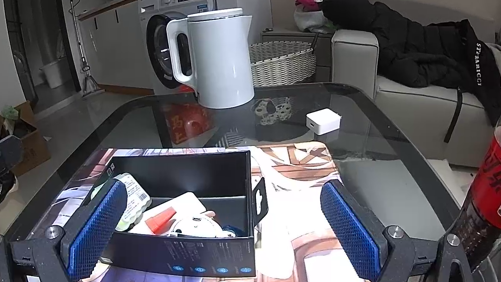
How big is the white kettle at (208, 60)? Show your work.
Physical size: about 19.5 cm
Opposite edges: (171, 65), (249, 56)
Size in the image = sqrt((249 - 171)^2 + (65 - 56)^2) = 79 px
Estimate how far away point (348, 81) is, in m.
0.823
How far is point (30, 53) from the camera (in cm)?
226.8
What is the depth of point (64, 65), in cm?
285.9
